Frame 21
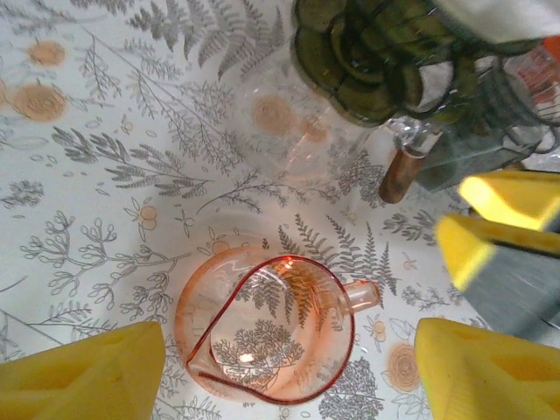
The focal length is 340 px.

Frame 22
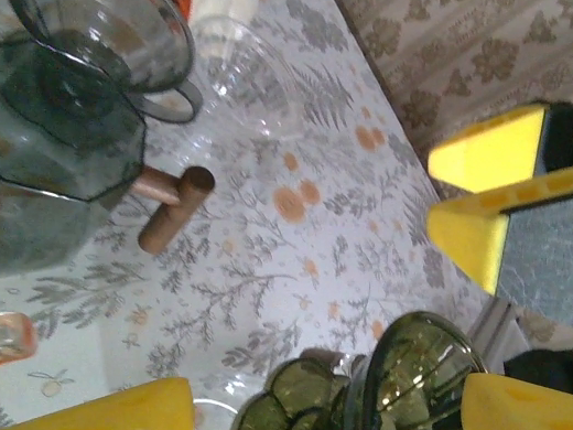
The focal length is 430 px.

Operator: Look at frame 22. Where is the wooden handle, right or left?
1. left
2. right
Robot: 1. left
